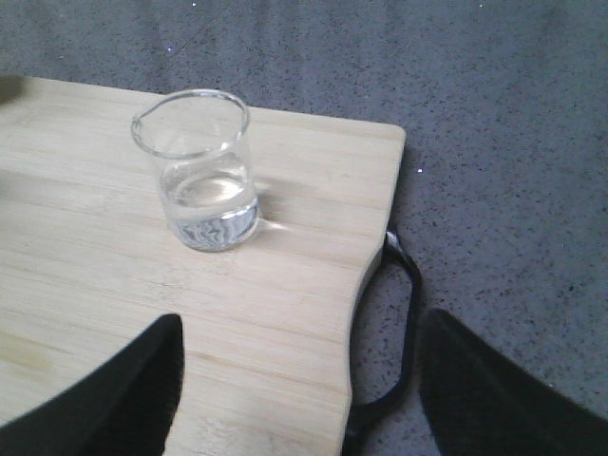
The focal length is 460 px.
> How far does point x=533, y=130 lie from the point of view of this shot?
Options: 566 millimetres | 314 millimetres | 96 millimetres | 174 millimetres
314 millimetres
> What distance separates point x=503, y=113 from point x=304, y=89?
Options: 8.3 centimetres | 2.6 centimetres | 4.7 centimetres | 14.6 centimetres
14.6 centimetres
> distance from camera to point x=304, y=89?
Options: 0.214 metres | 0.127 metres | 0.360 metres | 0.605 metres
0.360 metres
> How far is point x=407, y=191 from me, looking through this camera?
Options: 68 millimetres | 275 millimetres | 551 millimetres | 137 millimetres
275 millimetres
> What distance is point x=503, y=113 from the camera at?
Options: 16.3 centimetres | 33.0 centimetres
33.0 centimetres
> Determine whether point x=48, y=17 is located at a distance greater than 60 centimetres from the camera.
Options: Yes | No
No
